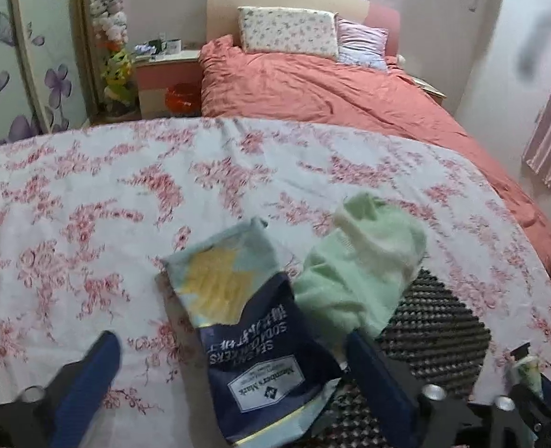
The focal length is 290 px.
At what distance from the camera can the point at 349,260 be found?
0.167 metres

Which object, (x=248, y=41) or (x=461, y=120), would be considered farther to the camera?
(x=461, y=120)

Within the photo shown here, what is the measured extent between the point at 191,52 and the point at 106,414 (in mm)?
2019

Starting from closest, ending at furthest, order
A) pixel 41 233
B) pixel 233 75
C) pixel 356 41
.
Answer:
pixel 41 233 < pixel 233 75 < pixel 356 41

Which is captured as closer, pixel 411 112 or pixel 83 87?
pixel 411 112

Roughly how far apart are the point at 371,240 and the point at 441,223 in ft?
0.334

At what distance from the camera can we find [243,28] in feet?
5.004

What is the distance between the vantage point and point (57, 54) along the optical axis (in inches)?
43.81

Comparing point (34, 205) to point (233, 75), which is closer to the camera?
point (34, 205)

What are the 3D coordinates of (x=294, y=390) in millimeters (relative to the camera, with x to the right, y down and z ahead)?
(9, 65, 101)

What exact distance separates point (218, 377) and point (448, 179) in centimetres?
31.8

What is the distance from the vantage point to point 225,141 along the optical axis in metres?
0.260

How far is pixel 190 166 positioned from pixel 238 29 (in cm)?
191.6

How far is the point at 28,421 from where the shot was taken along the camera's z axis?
0.119ft

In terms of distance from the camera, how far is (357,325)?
13.0 cm

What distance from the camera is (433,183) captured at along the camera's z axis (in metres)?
0.277

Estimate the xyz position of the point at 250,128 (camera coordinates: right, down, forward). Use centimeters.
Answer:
(-2.4, -9.7, 28.5)

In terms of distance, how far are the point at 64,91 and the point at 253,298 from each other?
189.9cm

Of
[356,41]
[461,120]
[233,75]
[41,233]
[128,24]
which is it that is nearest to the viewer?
[41,233]

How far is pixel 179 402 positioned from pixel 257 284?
2.69 inches

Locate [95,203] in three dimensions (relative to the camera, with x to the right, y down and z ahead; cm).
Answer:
(-13.0, -1.8, 18.3)

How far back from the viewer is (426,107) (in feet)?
4.637

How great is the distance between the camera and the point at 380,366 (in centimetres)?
8.1
